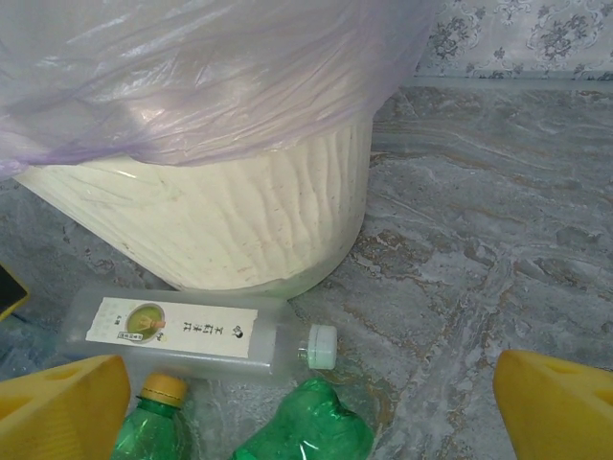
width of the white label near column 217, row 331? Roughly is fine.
32 millimeters
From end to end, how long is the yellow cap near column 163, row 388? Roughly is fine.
28 millimeters
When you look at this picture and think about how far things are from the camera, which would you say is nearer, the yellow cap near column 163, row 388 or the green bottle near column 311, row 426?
The green bottle
